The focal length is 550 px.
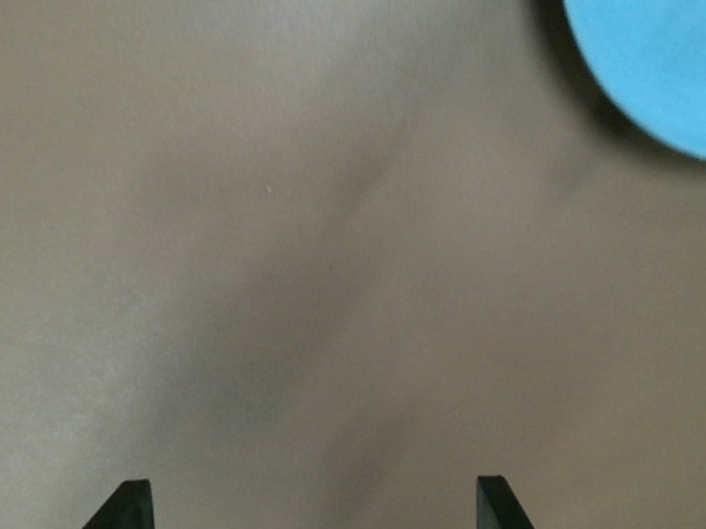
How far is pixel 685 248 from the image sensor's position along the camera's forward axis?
0.27m

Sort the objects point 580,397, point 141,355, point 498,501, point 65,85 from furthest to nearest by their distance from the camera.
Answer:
1. point 580,397
2. point 141,355
3. point 65,85
4. point 498,501

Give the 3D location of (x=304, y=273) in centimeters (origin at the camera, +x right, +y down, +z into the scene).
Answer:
(-2.3, 0.4, 26.2)

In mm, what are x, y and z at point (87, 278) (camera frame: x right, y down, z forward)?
(-124, 7, 255)

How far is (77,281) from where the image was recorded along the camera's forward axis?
0.838ft

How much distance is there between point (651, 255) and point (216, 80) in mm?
221

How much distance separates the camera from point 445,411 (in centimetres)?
28.8

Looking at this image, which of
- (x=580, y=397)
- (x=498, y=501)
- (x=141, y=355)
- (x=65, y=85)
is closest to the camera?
(x=498, y=501)

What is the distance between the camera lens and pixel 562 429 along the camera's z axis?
0.30m

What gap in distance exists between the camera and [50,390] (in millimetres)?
270

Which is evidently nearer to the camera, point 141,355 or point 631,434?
point 141,355

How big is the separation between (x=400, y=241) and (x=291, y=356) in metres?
0.08

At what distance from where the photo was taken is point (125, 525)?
0.420ft

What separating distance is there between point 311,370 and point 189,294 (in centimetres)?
7.1

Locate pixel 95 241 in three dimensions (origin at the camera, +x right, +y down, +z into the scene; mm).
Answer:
(-118, -10, 251)

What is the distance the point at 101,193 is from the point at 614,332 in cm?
25.9

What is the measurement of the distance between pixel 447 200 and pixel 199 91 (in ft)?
0.39

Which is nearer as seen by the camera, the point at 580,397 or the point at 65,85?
the point at 65,85

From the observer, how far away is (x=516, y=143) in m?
0.25

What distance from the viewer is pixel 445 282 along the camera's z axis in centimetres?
26.8

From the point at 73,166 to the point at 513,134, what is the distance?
0.644 ft

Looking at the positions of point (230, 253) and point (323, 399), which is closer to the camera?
point (230, 253)

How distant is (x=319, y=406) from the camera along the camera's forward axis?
0.28 meters
